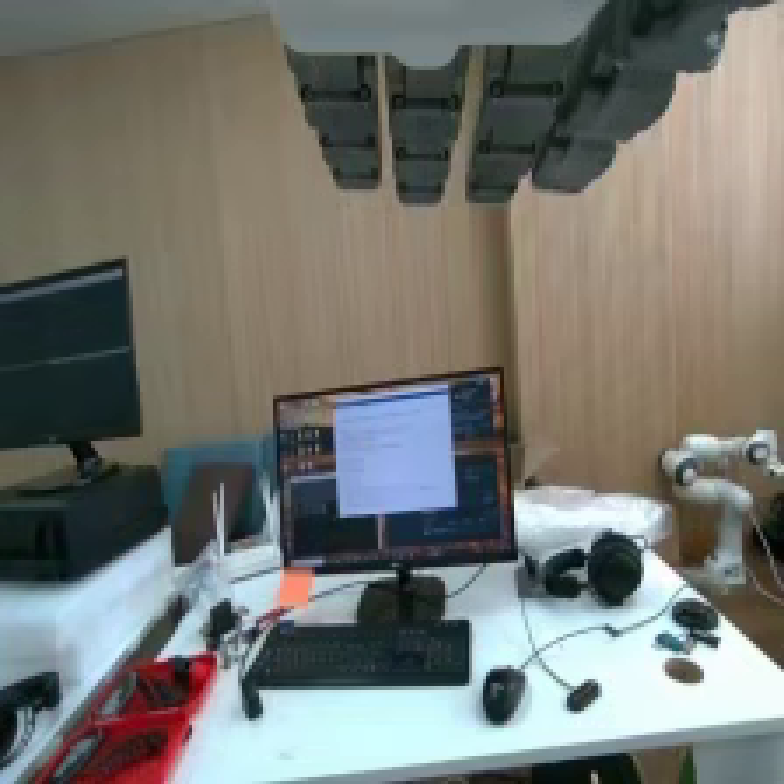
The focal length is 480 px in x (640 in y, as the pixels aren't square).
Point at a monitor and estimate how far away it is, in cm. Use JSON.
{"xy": [397, 474], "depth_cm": 108.8}
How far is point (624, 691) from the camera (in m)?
0.790
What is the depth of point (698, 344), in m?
2.572
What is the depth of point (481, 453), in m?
1.056
